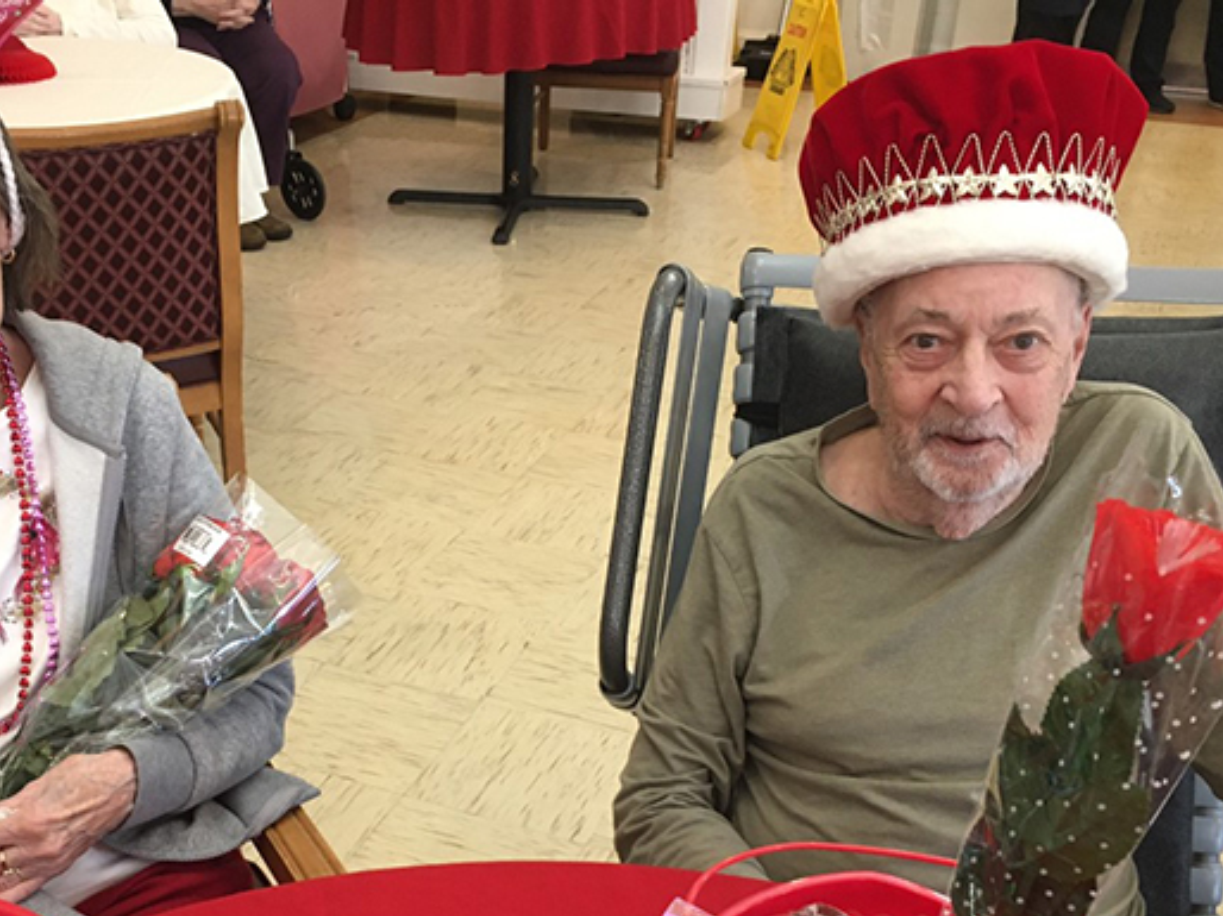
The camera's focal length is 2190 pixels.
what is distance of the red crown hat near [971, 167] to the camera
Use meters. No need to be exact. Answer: 1.54
